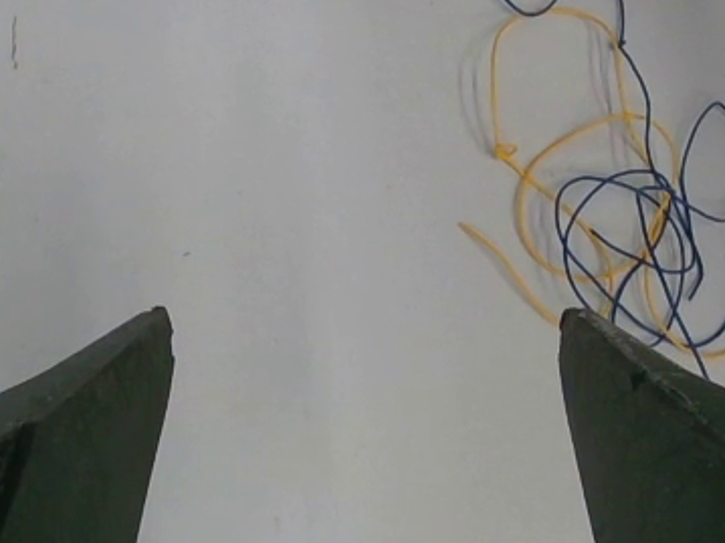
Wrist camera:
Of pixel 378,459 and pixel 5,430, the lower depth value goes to pixel 5,430.
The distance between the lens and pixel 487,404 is 379 mm.
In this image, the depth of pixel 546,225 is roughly 402 mm.
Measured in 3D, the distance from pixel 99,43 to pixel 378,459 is 231 mm.
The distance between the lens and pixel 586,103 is 420 mm.
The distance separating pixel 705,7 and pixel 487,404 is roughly 269 mm.
